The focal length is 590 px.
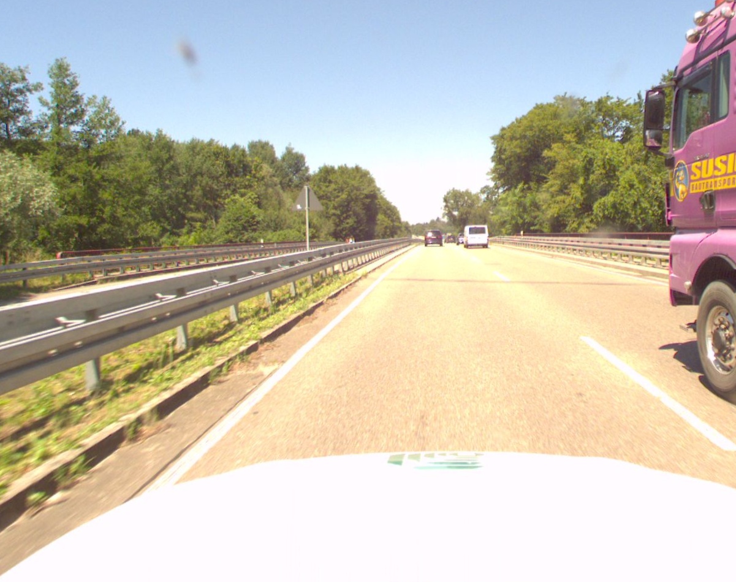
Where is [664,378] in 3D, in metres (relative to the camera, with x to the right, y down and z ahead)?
(2.86, 0.82, 5.56)

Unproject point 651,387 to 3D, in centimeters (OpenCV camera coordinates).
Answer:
(256, 85, 524)

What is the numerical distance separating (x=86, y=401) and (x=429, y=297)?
7980 mm

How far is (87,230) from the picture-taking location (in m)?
48.7

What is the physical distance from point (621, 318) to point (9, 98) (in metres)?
58.5

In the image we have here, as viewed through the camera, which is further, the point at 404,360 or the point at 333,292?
the point at 333,292

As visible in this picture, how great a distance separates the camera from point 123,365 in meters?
6.72

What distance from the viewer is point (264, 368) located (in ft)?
21.9

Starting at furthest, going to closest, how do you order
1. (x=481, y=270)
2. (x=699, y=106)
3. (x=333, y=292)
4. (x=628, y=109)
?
(x=628, y=109) > (x=481, y=270) > (x=333, y=292) > (x=699, y=106)

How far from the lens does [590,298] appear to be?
36.5 feet

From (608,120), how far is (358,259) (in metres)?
41.1

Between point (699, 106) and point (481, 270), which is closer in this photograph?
point (699, 106)

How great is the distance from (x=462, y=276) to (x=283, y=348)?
10.2 metres

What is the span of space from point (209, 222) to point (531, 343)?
7583 cm

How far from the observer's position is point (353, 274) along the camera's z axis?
17.4m

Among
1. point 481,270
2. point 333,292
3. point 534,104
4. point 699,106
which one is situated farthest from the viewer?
point 534,104

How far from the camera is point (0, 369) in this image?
431 cm

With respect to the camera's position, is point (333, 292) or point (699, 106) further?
point (333, 292)

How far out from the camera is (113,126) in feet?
180

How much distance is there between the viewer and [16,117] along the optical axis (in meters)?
54.2

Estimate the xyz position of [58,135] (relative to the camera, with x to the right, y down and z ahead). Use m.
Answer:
(-25.75, -13.02, 51.74)

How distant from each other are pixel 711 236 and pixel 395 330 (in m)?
4.56

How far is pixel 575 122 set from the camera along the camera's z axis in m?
54.9
